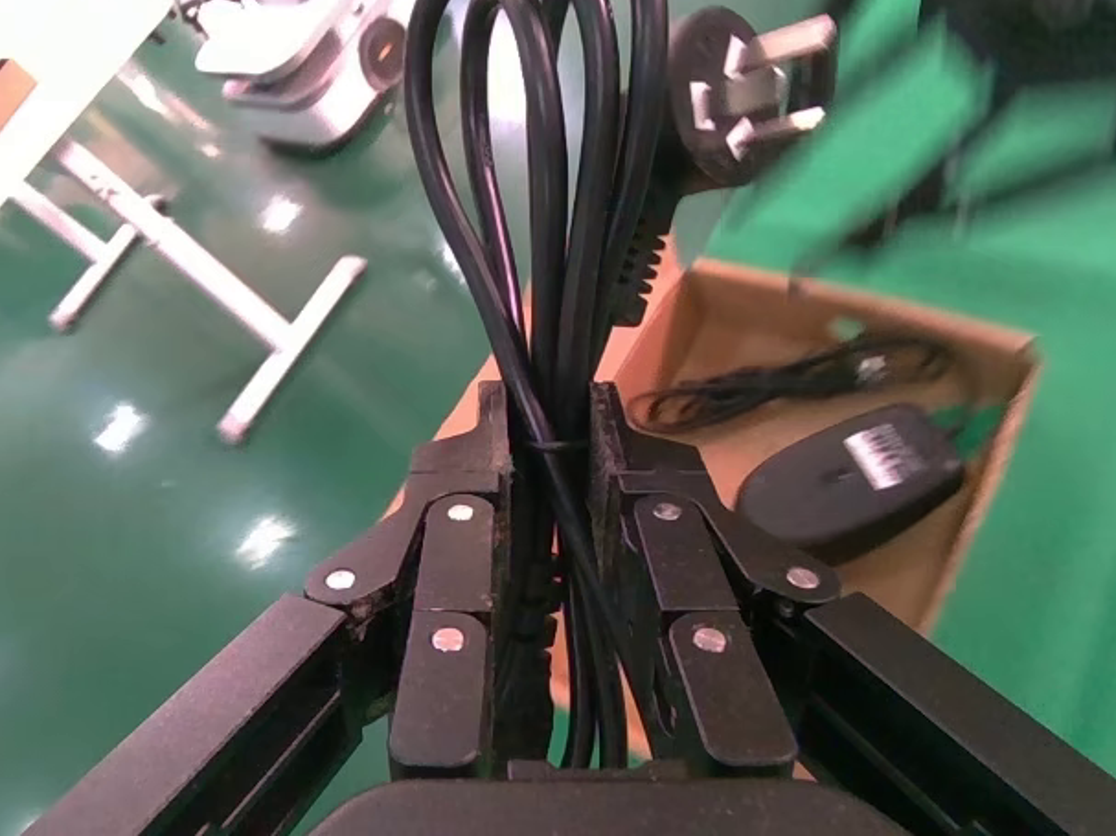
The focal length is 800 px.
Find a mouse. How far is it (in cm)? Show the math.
Position in the image: (852, 476)
Opposite edges: (822, 432), (880, 538)
Size in the image = sqrt((880 - 822)**2 + (538 - 432)**2) = 121 px
Physical size ~ 5.2 cm
Depth = focal length * physical size / size in the image = 800 * 5.2 / 121 = 34.4 cm
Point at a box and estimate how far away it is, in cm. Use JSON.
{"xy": [988, 469], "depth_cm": 34.5}
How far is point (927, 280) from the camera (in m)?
0.439
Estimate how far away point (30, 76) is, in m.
1.280
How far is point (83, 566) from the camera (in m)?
1.733
